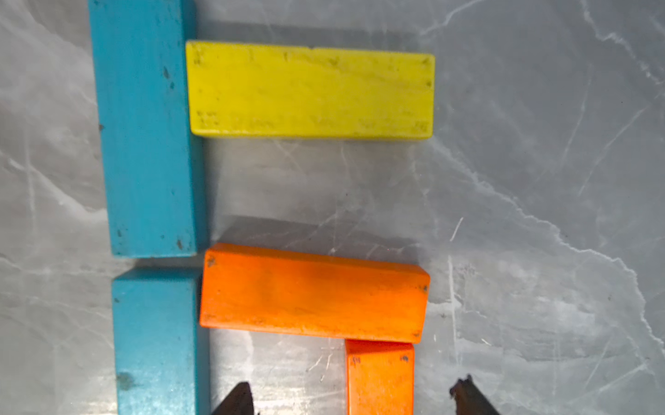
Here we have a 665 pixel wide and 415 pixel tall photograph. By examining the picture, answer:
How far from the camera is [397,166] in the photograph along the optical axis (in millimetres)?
137

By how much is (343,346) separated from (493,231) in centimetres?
8.7

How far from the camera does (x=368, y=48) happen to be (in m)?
0.132

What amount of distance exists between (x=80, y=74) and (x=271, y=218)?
0.283 feet

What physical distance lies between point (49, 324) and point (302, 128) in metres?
0.128

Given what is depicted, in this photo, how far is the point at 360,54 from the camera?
11.7 cm

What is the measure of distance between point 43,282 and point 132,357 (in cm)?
4.9

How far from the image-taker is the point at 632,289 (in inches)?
5.88

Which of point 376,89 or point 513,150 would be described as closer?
point 376,89

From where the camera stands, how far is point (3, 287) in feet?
0.434

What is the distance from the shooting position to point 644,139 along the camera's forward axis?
0.468ft

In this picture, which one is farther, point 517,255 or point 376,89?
point 517,255

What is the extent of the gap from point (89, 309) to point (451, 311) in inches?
6.21

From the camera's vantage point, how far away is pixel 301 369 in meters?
0.141

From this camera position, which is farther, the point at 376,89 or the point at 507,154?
the point at 507,154

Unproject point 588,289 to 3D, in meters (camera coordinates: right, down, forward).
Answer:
(0.131, 0.039, 0.147)

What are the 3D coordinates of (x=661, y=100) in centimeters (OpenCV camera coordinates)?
(16.1, -4.9, 14.2)

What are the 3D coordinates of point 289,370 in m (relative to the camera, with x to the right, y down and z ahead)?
(-0.019, 0.070, 0.141)

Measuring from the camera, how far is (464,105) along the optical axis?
136mm

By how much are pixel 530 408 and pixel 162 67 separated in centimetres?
22.0

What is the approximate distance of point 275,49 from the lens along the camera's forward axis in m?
0.116
